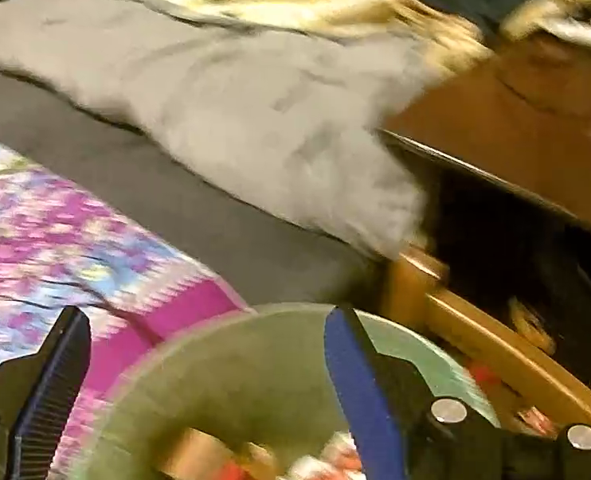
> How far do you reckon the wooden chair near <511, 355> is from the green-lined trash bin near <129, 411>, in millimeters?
about 259 mm
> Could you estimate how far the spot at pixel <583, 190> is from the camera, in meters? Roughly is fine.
about 0.35 m
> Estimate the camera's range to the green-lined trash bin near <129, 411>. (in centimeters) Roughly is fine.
about 28 cm
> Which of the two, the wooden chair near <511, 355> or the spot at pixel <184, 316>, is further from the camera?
the spot at pixel <184, 316>
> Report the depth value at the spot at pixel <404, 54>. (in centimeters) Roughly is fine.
about 58 cm
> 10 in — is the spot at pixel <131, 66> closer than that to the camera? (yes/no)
no
